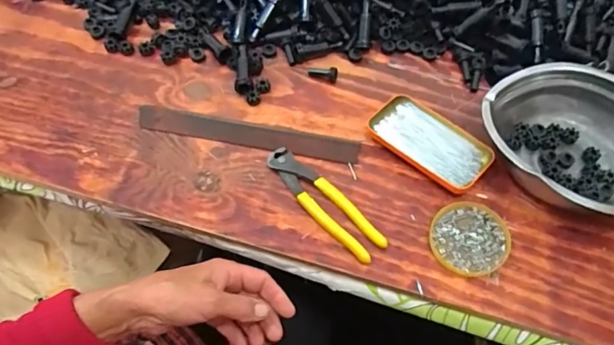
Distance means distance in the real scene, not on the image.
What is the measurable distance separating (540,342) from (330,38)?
45.5cm

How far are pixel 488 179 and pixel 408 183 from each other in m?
0.093

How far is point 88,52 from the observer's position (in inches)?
27.02

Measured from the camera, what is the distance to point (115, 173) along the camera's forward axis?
57.2cm

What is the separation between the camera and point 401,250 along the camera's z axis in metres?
0.510

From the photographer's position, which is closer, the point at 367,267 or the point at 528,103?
the point at 367,267

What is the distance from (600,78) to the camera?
55.5 cm

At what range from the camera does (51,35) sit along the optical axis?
70.5 centimetres

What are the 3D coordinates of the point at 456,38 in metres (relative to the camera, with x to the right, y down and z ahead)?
(0.205, -0.183, 0.666)

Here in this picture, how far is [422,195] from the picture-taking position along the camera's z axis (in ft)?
1.805

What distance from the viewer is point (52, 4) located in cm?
74.8

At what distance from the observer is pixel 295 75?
2.160ft

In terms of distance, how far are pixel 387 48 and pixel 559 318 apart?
407 millimetres

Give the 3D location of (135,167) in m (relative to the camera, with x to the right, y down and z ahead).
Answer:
(-0.200, -0.005, 0.578)

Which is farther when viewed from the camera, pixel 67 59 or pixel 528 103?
pixel 67 59

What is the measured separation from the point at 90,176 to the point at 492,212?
1.511ft

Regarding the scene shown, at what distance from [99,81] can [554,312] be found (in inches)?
24.24

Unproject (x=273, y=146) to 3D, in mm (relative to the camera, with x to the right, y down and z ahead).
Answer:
(-38, -30, 582)

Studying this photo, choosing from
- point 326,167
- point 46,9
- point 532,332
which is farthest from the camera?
point 46,9

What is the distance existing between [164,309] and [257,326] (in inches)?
4.10

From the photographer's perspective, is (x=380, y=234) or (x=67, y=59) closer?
(x=380, y=234)

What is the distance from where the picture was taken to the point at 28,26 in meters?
0.721

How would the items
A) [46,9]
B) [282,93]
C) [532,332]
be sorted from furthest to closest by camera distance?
[46,9] → [282,93] → [532,332]
